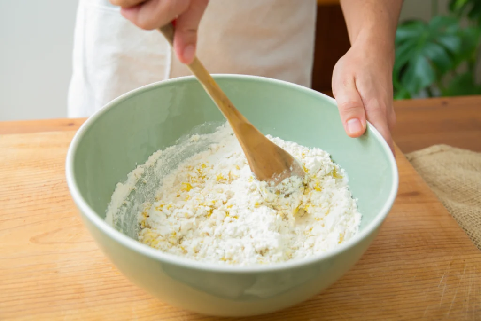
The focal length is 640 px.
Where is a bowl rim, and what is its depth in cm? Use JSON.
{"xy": [214, 266], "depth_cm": 47.7}
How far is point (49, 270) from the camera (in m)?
0.60
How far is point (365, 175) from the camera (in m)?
0.63
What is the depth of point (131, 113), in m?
0.65
